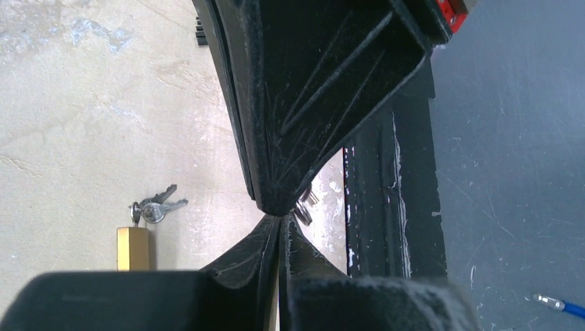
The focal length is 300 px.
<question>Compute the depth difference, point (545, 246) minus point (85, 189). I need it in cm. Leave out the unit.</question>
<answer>8.5</answer>
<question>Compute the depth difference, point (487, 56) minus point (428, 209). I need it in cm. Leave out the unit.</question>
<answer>7.8</answer>
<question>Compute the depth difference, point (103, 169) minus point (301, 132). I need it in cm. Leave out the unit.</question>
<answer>17.5</answer>
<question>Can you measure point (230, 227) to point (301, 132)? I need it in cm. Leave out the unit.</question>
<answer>21.1</answer>
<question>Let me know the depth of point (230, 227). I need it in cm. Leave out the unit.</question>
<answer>29.0</answer>
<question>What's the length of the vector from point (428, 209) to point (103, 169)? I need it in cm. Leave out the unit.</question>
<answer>33.8</answer>
